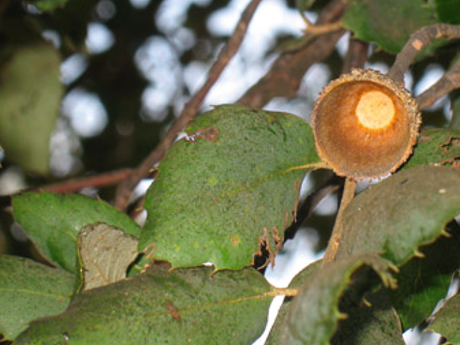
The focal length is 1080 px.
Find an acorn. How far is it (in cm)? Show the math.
Pixel: (365, 124)
Opposite edges: (344, 176), (385, 75)
Apparent span = √((385 − 344)² + (176 − 75)²) = 109 px
Actual span ≈ 1.7 cm
Depth = focal length × actual span / apparent span = 1080 × 1.7 / 109 = 16.8 cm
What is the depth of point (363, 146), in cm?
17.1
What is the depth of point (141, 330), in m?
0.155
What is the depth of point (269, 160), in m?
0.169
